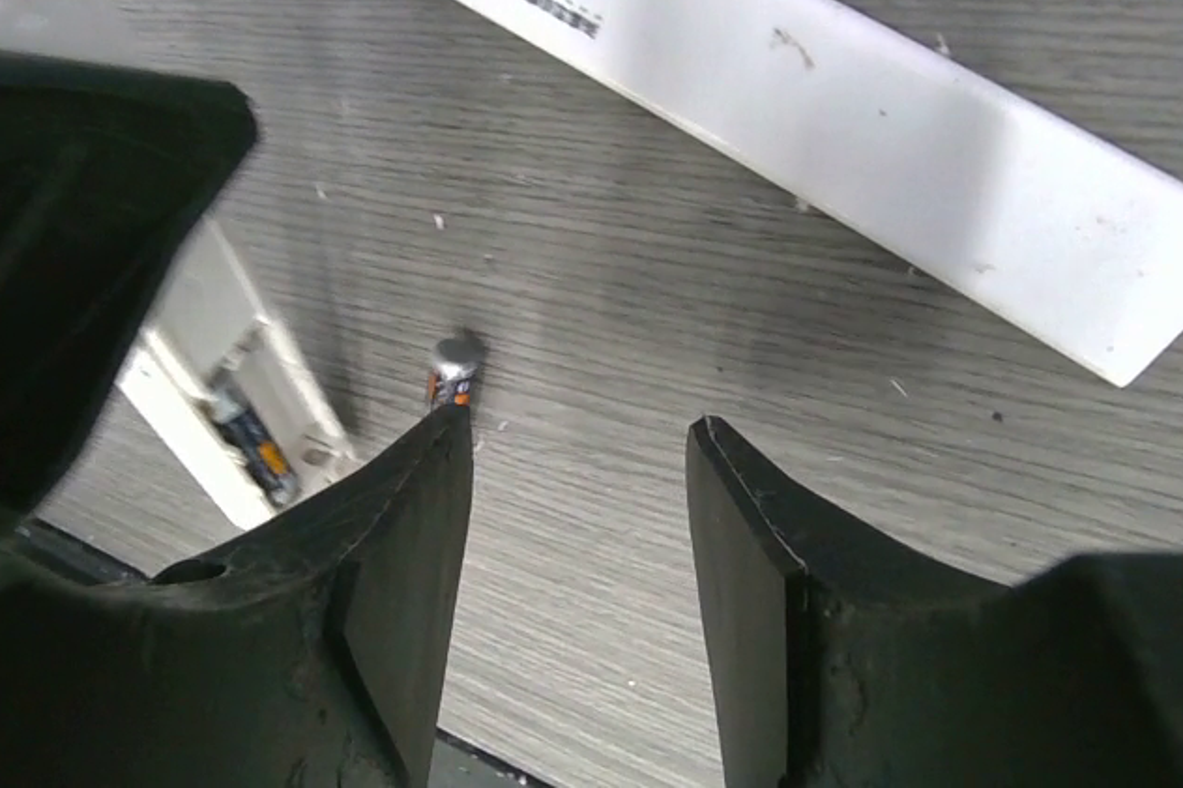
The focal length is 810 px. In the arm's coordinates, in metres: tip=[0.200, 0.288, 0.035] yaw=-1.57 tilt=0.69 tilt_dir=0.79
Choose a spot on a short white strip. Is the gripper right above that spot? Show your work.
Short white strip: pixel (1043, 221)
Going straight down, the gripper lands at: (635, 384)
Gap right in the image ≈ 0.066 m
Gap up in the image ≈ 0.045 m
Image right, in the arm's axes = (cos(yaw), sin(yaw)) = (cos(-1.57), sin(-1.57)) = (0.001, -1.000)
Image up, in the arm's axes = (-sin(yaw), cos(yaw)) = (1.000, 0.001)
Move = gap right × image right + gap up × image up = 0.066 × (0.001, -1.000) + 0.045 × (1.000, 0.001) = (0.045, -0.066) m
Goal = tip + move = (0.200, 0.288) + (0.045, -0.066) = (0.245, 0.222) m
Distance to move = √(0.045² + (-0.066)²) = 0.080 m
Lined up (within 0.02 m)? 0.080 ≥ 0.02, so no
